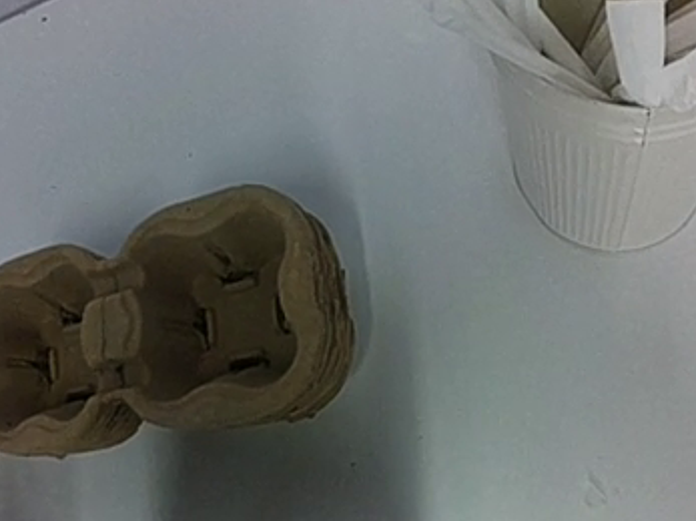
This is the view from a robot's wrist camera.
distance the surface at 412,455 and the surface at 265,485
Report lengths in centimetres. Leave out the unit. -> 8
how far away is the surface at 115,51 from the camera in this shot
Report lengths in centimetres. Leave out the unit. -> 48
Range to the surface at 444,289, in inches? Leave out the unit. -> 14
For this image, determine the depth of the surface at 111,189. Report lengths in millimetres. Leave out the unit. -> 447
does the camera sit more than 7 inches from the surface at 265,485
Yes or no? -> yes
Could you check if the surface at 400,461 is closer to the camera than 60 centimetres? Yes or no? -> yes
